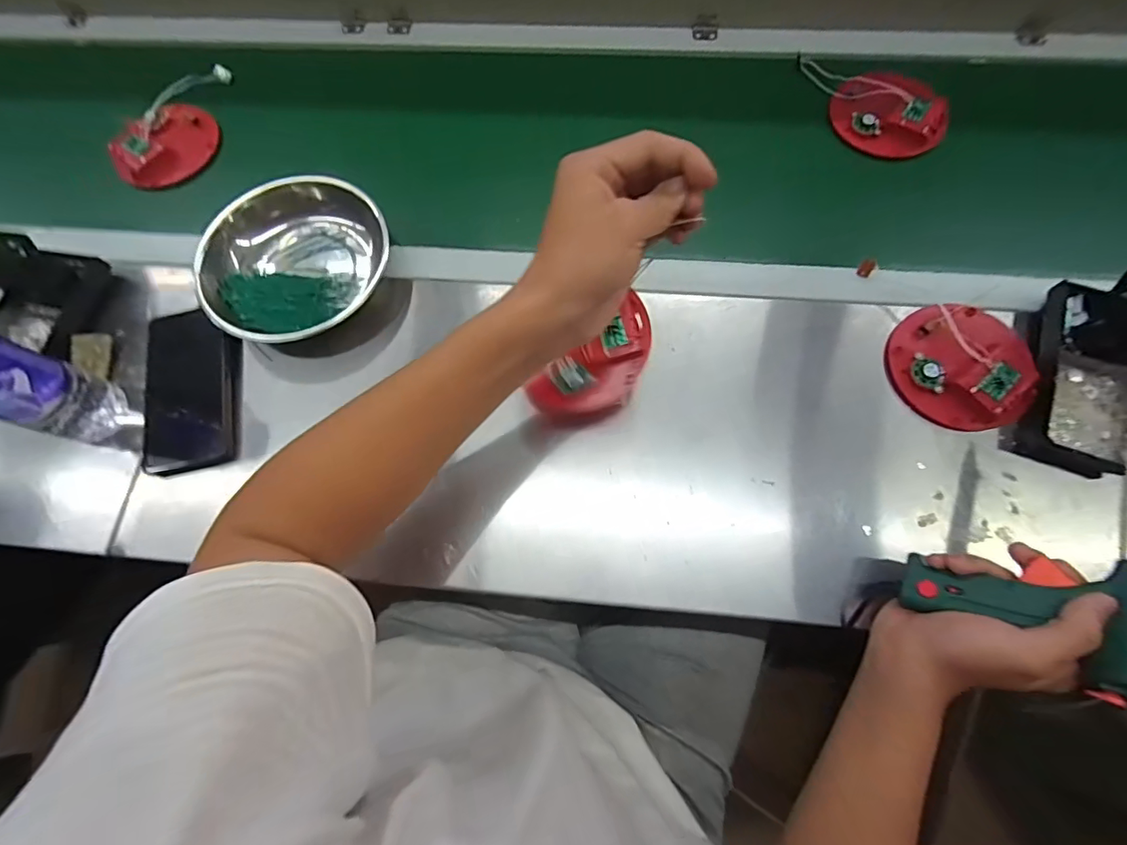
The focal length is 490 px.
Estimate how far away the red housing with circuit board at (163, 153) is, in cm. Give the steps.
Endpoints: (116, 172), (219, 125)
True size ≈ 13.4 cm
Apparent size = √((219 − 116)² + (172 − 125)²) = 113 px
Depth = focal length × true size / apparent size = 490 × 13.4 / 113 = 58.1 cm
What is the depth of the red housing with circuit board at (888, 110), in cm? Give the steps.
Endpoints: (828, 115), (949, 115)
True size ≈ 13.5 cm
Apparent size = 949 − 828 = 121 px
Depth = focal length × true size / apparent size = 490 × 13.5 / 121 = 54.7 cm
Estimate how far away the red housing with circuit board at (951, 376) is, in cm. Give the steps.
Endpoints: (883, 368), (1036, 368)
True size ≈ 13.6 cm
Apparent size = 1036 − 883 = 153 px
Depth = focal length × true size / apparent size = 490 × 13.6 / 153 = 43.6 cm
